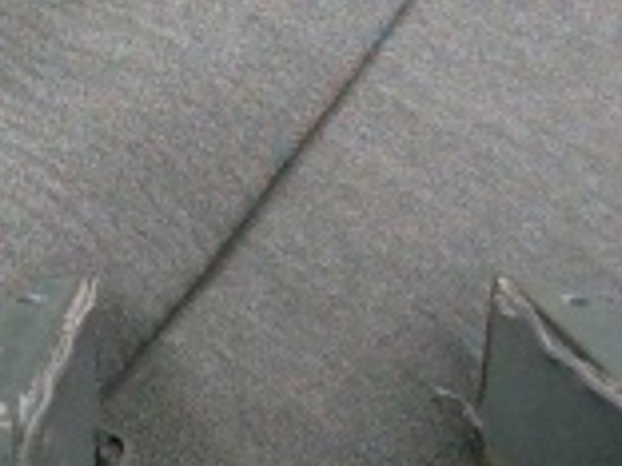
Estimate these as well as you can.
The camera depth at pixel x=189, y=428 is 4.1 inches.
The range from the camera to pixel x=77, y=37 is 5.1 inches.
Pixel x=424, y=320 sits 4.5 inches from the camera.
